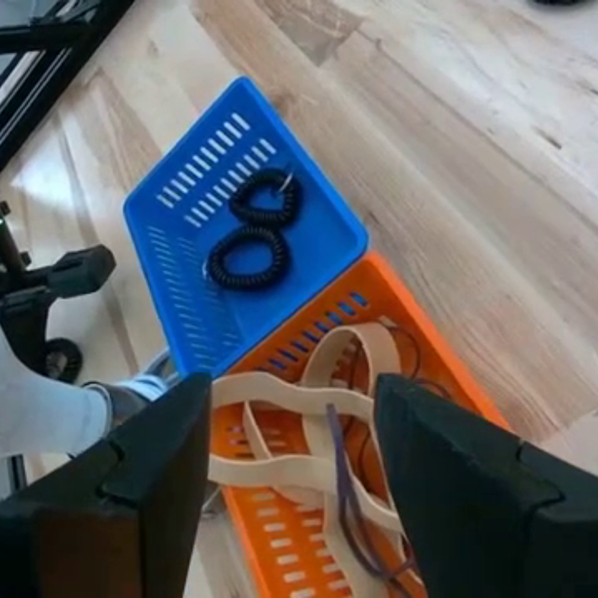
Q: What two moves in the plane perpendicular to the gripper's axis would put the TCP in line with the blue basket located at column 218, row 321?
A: Go 2.6 cm left and 6.5 cm down.
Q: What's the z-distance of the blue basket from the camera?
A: Somewhere near 31.6 cm.
